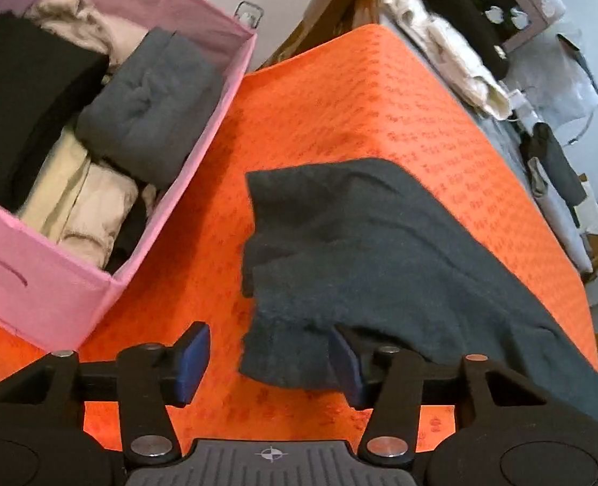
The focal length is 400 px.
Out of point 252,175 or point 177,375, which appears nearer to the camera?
point 177,375

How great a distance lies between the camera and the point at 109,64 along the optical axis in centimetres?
39.0

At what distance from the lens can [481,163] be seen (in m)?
0.507

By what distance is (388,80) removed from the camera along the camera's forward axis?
1.268 feet

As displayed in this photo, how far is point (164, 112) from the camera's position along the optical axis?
374mm

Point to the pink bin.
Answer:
(25, 279)

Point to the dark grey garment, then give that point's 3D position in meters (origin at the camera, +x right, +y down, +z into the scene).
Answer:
(384, 258), at (0.051, 0.009, 0.237)

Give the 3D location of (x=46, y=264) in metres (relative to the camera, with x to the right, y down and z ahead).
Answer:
(-0.157, 0.014, 0.216)

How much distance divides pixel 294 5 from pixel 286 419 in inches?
49.85

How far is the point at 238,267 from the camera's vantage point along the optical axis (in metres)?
0.361

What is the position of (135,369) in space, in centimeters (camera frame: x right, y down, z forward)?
(-3.9, 3.1, 8.8)

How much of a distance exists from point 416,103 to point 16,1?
46.7 centimetres

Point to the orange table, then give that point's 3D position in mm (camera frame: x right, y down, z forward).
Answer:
(357, 103), at (57, -133, 367)

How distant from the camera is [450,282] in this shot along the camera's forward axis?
271 millimetres

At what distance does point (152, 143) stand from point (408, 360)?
0.338 metres

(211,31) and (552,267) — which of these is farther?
(552,267)

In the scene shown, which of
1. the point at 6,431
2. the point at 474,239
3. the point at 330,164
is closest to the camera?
the point at 6,431

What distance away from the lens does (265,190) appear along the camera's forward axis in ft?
0.975

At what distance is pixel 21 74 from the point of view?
27.4cm

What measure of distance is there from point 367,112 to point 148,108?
0.690ft
